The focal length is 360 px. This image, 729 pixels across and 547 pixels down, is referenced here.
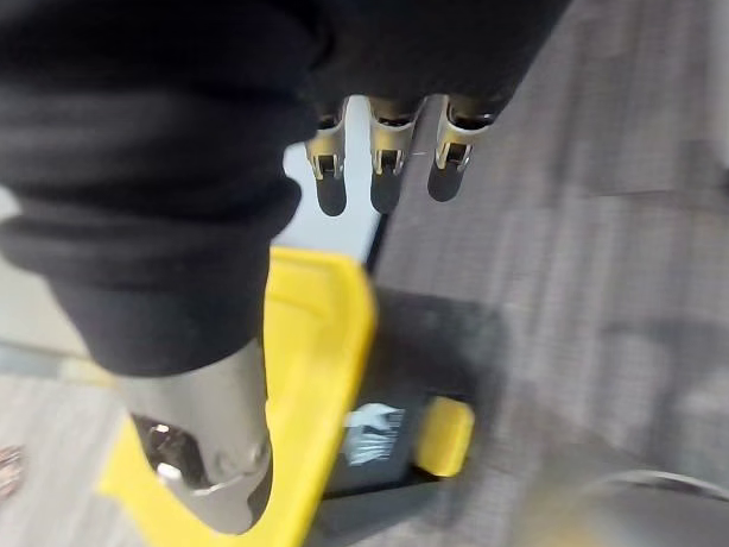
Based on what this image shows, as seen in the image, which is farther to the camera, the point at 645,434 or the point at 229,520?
the point at 645,434

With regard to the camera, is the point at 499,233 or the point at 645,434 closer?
the point at 645,434

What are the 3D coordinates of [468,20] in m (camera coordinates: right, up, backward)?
(0.016, 0.039, -0.058)

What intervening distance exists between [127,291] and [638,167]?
0.785 m

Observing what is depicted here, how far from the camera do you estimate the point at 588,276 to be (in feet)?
2.027

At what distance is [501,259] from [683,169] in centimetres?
30.0

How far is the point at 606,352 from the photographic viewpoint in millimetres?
560

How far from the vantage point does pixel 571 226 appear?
2.182ft

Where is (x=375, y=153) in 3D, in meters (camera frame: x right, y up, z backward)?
(0.004, 0.050, -0.153)

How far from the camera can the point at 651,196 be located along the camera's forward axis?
23.78 inches

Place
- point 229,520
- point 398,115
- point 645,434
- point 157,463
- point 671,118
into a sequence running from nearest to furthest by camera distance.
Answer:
1. point 157,463
2. point 229,520
3. point 398,115
4. point 645,434
5. point 671,118

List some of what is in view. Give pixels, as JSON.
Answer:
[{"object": "pedal", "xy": [444, 437]}, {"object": "lid", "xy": [319, 345]}]

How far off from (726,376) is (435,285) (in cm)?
46.8

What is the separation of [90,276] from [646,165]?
78.8 centimetres

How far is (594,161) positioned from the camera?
2.248 ft

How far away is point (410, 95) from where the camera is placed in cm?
7.4

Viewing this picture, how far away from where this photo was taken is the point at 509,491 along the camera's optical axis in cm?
56.1

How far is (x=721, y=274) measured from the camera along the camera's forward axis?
0.511 meters
